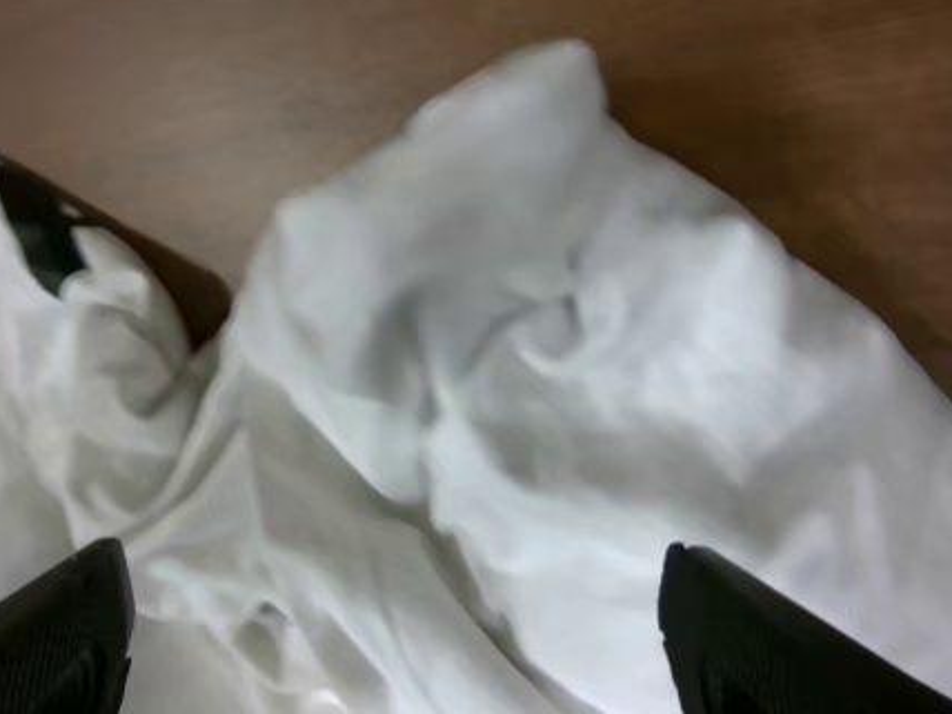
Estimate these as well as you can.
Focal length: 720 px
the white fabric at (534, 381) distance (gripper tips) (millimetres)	91
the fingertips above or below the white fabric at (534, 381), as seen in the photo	below
